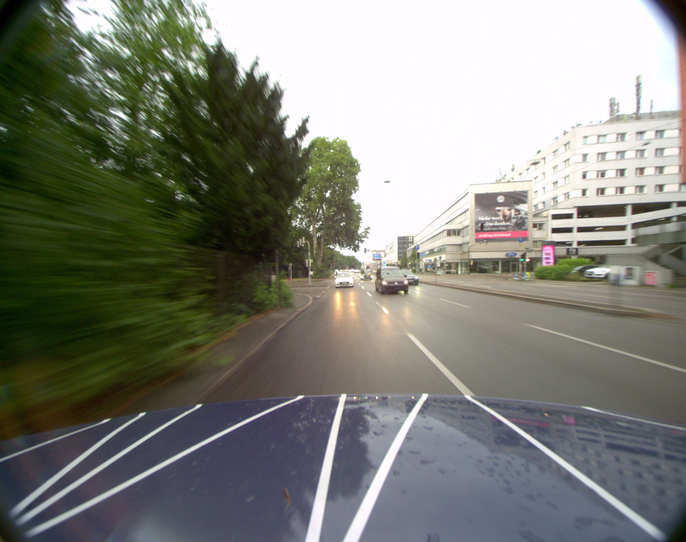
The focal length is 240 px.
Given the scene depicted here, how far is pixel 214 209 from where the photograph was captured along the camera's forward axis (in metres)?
5.79

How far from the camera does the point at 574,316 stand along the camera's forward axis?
7.75 metres

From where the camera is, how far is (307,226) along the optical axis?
47154 mm

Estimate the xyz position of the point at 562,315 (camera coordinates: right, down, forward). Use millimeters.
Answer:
(7029, 1361, 7781)

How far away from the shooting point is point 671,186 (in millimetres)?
44284

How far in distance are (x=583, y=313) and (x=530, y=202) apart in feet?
172

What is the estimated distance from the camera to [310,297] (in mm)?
16917

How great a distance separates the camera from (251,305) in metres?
7.68

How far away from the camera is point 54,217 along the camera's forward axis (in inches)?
126

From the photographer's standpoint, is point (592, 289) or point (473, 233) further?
point (473, 233)

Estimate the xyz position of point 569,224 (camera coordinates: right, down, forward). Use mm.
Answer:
(43866, -9502, 46987)

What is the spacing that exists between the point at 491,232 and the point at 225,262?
180 ft

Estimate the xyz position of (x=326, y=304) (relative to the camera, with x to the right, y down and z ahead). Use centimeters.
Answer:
(-91, 159, 1254)

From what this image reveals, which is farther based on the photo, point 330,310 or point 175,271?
point 330,310

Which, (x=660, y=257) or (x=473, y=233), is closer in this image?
(x=660, y=257)

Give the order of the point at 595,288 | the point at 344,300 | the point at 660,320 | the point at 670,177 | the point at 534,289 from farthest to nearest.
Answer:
the point at 670,177 > the point at 595,288 > the point at 534,289 > the point at 344,300 > the point at 660,320

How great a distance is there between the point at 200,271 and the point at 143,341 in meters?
4.36

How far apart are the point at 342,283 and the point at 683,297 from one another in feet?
66.4

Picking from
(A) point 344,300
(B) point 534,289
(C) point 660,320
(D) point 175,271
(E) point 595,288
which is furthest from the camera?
(E) point 595,288

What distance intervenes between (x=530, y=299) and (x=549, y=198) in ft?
195

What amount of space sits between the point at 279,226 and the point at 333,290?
14.8 meters

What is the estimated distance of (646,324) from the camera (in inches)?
255

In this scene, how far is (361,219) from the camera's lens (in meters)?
54.9
